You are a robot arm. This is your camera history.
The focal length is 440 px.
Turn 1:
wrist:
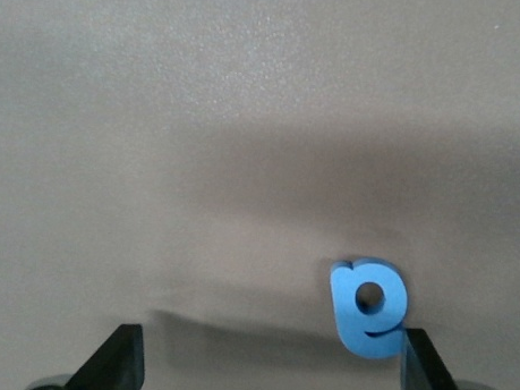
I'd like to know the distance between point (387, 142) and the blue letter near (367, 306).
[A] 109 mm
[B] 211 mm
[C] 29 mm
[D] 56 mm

D

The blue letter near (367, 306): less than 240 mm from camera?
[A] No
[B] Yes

B

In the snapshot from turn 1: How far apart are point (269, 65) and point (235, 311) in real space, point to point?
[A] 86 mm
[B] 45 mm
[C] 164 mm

A

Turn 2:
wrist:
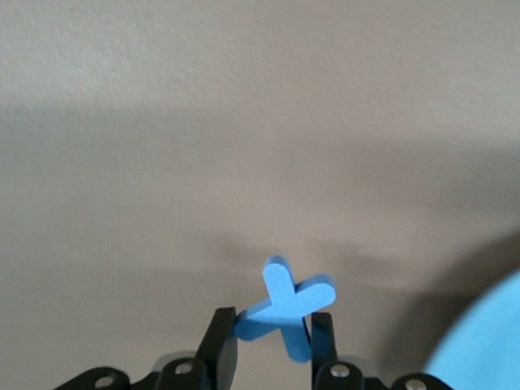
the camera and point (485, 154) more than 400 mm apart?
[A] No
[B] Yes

A

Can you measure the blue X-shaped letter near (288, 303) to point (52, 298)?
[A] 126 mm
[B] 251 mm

A

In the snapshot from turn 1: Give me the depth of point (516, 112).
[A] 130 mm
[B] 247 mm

A

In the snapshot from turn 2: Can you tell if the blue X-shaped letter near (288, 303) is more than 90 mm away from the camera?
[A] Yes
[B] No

A

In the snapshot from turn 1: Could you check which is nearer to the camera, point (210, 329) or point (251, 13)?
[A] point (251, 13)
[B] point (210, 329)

A

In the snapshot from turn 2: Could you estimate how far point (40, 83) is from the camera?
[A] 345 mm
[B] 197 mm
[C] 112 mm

B

